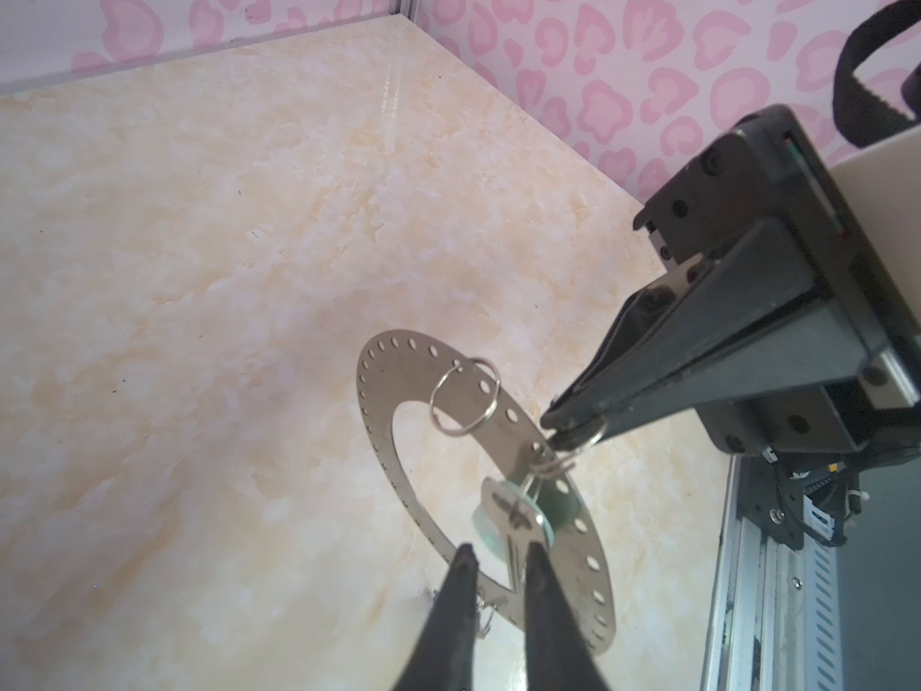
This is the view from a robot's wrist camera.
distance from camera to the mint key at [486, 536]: 13.2 cm
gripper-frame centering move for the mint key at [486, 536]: 0.5 cm left, 2.7 cm down
